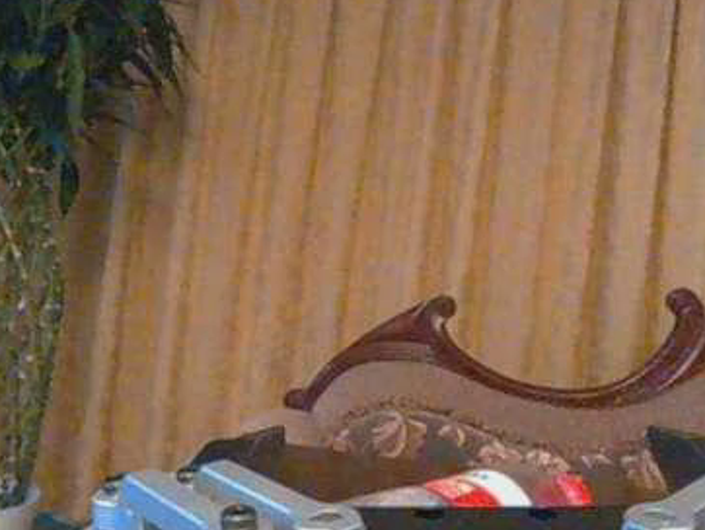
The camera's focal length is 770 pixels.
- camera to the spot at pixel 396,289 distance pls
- 90.4 in
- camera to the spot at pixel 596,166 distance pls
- 86.7 in
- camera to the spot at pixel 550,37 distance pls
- 87.8 in
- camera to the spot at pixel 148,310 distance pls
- 94.7 in
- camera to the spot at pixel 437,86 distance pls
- 89.7 in
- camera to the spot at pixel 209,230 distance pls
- 94.4 in
